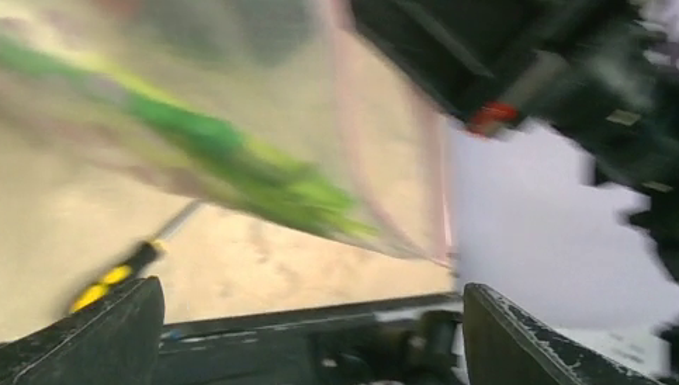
which is deeper the spot at (356, 106) or the spot at (131, 197)
=> The spot at (131, 197).
What's the 3D distance the spot at (159, 378) to the spot at (648, 79), in centimetres? No need to be exact. Don't use digits.
=> Forty-five centimetres.
For this image, determine the depth of the spot at (648, 79). In centimetres, please. No need to be exact. Don't use digits.
=> Twenty-eight centimetres.
What's farther from the viewpoint: the spot at (159, 378) or the spot at (591, 114)?
=> The spot at (159, 378).
Quick one: the spot at (494, 54) nearer the lens than the spot at (536, 351)? Answer yes or no.
=> No.
What distance is there between the spot at (356, 106) and the spot at (591, 114), in centimetres? No need to be exact. Don't use digits.
=> Eleven centimetres.
